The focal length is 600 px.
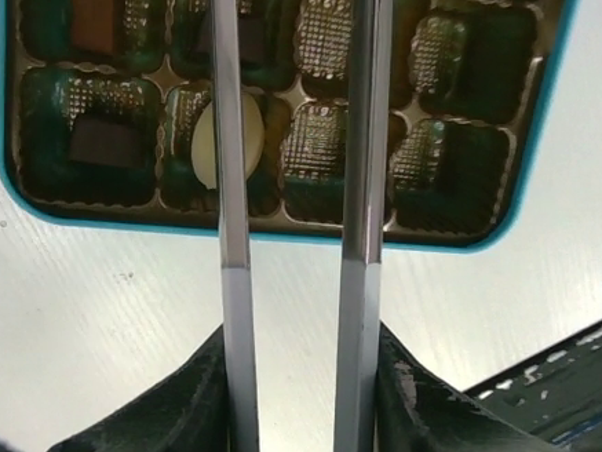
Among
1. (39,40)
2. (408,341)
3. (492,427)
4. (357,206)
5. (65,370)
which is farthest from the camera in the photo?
(408,341)

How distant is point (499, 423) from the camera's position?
8.5 cm

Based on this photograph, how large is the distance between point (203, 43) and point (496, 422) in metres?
0.153

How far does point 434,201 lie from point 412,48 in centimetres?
5.9

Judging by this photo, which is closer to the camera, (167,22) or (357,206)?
(357,206)

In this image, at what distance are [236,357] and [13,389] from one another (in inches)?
7.57

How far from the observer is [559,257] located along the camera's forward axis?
1.016 ft

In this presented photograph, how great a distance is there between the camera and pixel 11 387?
261mm

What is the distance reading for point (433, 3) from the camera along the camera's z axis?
207 mm

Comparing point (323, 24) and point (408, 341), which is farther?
point (408, 341)

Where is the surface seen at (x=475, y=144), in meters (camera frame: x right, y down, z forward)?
(0.066, -0.031, 0.226)

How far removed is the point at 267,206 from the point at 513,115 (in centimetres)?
9.8

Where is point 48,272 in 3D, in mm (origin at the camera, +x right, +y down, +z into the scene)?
(-105, 19, 249)

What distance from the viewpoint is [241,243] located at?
11.0cm

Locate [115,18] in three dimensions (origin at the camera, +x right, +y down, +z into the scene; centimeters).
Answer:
(-6.0, -6.6, 19.5)

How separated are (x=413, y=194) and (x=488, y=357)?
13.4 centimetres

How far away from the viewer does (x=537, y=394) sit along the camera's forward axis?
0.335m

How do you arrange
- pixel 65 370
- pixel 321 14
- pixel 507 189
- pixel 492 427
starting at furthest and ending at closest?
pixel 65 370
pixel 507 189
pixel 321 14
pixel 492 427

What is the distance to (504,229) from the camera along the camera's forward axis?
22.9 cm

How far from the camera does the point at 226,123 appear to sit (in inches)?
4.11

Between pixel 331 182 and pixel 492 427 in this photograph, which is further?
pixel 331 182

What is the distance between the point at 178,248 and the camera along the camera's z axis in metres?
0.260
